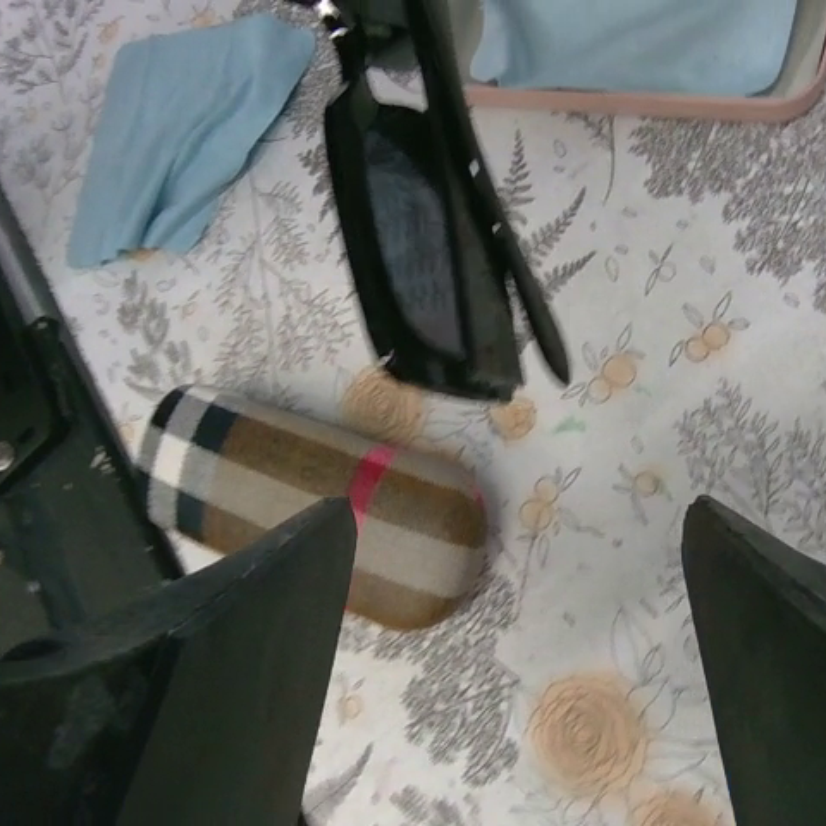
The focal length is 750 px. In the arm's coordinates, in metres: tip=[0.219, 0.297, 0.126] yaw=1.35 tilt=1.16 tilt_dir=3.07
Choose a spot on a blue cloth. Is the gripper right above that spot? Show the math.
Blue cloth: at (696, 47)
Going straight down, the gripper lands at: (631, 559)
Gap right in the picture ≈ 0.037 m
Gap up in the picture ≈ 0.191 m
Picture right, in the arm's axes = (cos(yaw), sin(yaw)) = (cos(1.35), sin(1.35)) = (0.219, 0.976)
Picture up, in the arm's axes = (-sin(yaw), cos(yaw)) = (-0.976, 0.219)
Move = gap right * picture right + gap up * picture up = 0.037 * (0.219, 0.976) + 0.191 * (-0.976, 0.219) = (-0.178, 0.078) m
Goal = tip + move = (0.219, 0.297) + (-0.178, 0.078) = (0.041, 0.375) m
Length of the move = sqrt((-0.178)^2 + 0.078^2) = 0.194 m
Lined up (within 0.02 m)? 0.194 >= 0.02, so no
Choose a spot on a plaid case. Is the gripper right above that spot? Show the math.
Plaid case: at (240, 463)
Going straight down, the gripper lands at: (631, 559)
Gap right in the picture ≈ -0.137 m
Gap up in the picture ≈ 0.036 m
Picture right, in the arm's axes = (cos(yaw), sin(yaw)) = (cos(1.35), sin(1.35)) = (0.219, 0.976)
Picture up, in the arm's axes = (-sin(yaw), cos(yaw)) = (-0.976, 0.219)
Move = gap right * picture right + gap up * picture up = -0.137 * (0.219, 0.976) + 0.036 * (-0.976, 0.219) = (-0.065, -0.126) m
Goal = tip + move = (0.219, 0.297) + (-0.065, -0.126) = (0.154, 0.171) m
Length of the move = sqrt((-0.065)^2 + (-0.126)^2) = 0.142 m
Lined up (within 0.02 m)? 0.142 >= 0.02, so no
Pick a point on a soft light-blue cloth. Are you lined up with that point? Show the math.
Soft light-blue cloth: at (198, 86)
Going straight down, the gripper lands at: (631, 559)
Gap right in the picture ≈ -0.212 m
Gap up in the picture ≈ 0.246 m
Picture right, in the arm's axes = (cos(yaw), sin(yaw)) = (cos(1.35), sin(1.35)) = (0.219, 0.976)
Picture up, in the arm's axes = (-sin(yaw), cos(yaw)) = (-0.976, 0.219)
Move = gap right * picture right + gap up * picture up = -0.212 * (0.219, 0.976) + 0.246 * (-0.976, 0.219) = (-0.287, -0.153) m
Goal = tip + move = (0.219, 0.297) + (-0.287, -0.153) = (-0.068, 0.144) m
Length of the move = sqrt((-0.287)^2 + (-0.153)^2) = 0.325 m
Lined up (within 0.02 m)? 0.325 >= 0.02, so no
